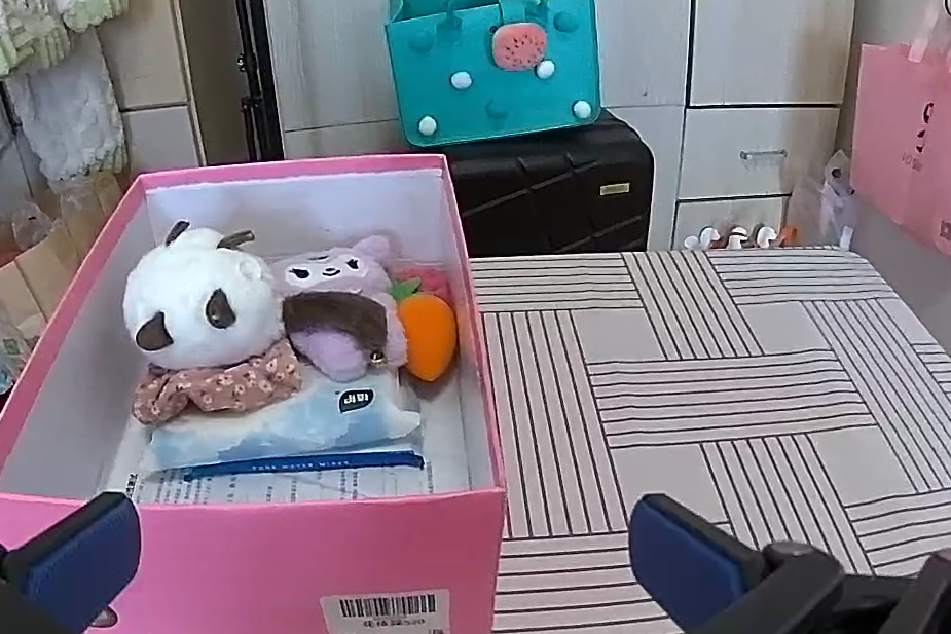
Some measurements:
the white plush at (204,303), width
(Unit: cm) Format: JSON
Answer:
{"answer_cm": 8.1}
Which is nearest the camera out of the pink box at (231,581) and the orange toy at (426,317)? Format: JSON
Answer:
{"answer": "pink box"}
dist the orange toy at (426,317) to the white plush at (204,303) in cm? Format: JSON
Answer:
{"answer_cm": 12.9}
